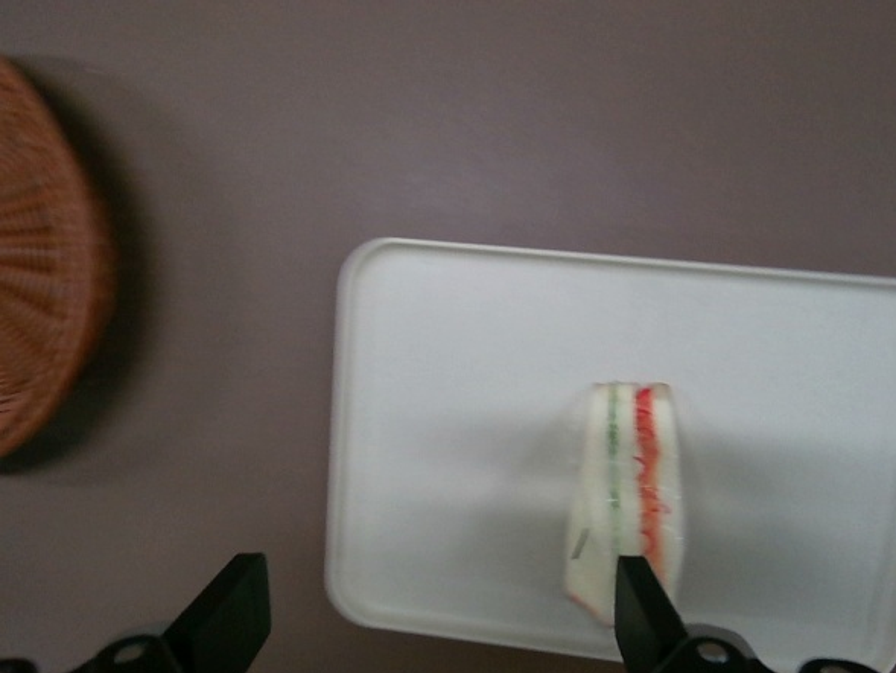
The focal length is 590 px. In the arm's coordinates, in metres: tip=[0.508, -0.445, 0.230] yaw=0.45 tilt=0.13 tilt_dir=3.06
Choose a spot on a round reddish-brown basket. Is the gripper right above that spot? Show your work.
Round reddish-brown basket: pixel (55, 258)
Spot straight below the gripper: (508, 419)
Offset right in the image ≈ -0.296 m
Offset up in the image ≈ 0.107 m
Image right, in the arm's axes = (cos(yaw), sin(yaw)) = (cos(0.45), sin(0.45)) = (0.900, 0.435)
Image up, in the arm's axes = (-sin(yaw), cos(yaw)) = (-0.435, 0.900)
Move = offset right · image right + offset up · image up = -0.296 · (0.900, 0.435) + 0.107 · (-0.435, 0.900) = (-0.313, -0.032) m
New position = tip + move = (0.508, -0.445) + (-0.313, -0.032) = (0.195, -0.477) m
Distance to move = √((-0.313)² + (-0.032)²) = 0.315 m
Lined up (within 0.02 m)? 0.315 ≥ 0.02, so no
